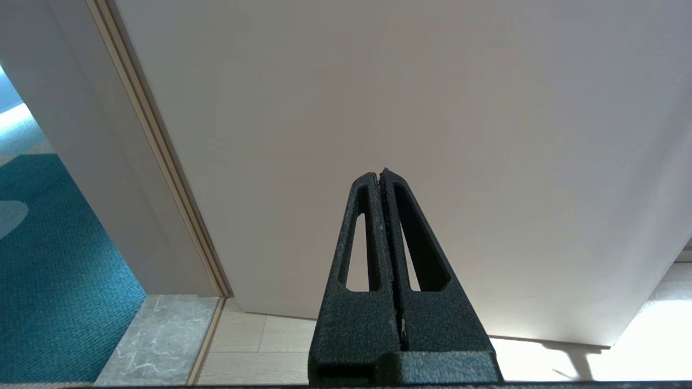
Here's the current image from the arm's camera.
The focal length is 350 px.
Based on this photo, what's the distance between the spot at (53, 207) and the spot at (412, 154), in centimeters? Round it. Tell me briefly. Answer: The 3D distance between the spot at (53, 207) and the spot at (412, 154) comes to 162 centimeters.
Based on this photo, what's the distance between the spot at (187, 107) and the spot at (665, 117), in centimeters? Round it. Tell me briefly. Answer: The 3D distance between the spot at (187, 107) and the spot at (665, 117) comes to 75 centimeters.
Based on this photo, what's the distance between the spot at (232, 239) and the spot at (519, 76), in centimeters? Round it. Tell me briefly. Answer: The 3D distance between the spot at (232, 239) and the spot at (519, 76) comes to 65 centimeters.
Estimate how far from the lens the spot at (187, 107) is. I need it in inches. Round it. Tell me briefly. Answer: The estimated depth of the spot at (187, 107) from the camera is 24 inches.
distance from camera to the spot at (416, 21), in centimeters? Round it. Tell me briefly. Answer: From the viewpoint of this photo, the spot at (416, 21) is 48 centimeters away.
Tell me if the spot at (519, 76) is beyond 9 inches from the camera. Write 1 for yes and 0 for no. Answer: 1
